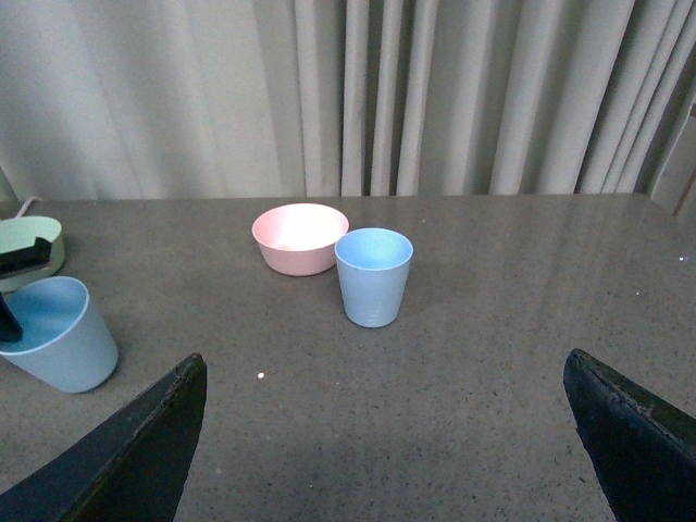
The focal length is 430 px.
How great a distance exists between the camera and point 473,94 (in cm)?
62.9

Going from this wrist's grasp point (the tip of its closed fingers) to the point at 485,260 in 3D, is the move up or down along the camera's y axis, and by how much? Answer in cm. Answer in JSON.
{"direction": "up", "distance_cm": 3.0}

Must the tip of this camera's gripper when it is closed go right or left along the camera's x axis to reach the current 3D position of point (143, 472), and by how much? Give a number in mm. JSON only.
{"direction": "left", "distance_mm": 43}

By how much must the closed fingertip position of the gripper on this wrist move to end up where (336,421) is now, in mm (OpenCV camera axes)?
(-17, 104, 253)

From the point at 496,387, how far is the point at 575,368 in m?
0.308

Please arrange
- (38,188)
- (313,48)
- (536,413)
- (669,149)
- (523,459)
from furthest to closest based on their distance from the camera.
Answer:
(38,188) > (669,149) > (313,48) > (536,413) > (523,459)

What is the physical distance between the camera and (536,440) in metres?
0.337

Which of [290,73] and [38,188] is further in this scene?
[38,188]

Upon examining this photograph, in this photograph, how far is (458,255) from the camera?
22.39 inches

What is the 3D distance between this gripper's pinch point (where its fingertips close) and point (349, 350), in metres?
0.326

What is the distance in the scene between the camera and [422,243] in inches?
23.47

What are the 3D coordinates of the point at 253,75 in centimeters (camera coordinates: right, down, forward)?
(-13.2, -26.7, 60.2)

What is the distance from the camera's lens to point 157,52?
1.971 ft

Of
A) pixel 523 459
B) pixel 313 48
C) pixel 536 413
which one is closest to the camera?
pixel 523 459

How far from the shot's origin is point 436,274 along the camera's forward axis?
53.2 cm

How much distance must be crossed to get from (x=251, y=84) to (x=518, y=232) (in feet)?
1.427

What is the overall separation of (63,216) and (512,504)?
71.1cm

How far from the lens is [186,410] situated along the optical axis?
0.087m

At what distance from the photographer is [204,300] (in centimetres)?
49.0

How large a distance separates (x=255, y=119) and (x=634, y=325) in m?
0.554

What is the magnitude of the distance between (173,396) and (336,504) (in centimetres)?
25.8

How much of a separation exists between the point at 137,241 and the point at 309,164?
0.908 feet

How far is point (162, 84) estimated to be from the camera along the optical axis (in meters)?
0.626

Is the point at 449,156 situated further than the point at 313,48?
Yes

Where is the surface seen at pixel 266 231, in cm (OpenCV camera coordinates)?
(-10.6, -4.6, 56.6)

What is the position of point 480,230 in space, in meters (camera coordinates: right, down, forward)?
(0.191, -0.053, 0.627)

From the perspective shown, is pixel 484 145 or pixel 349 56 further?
pixel 484 145
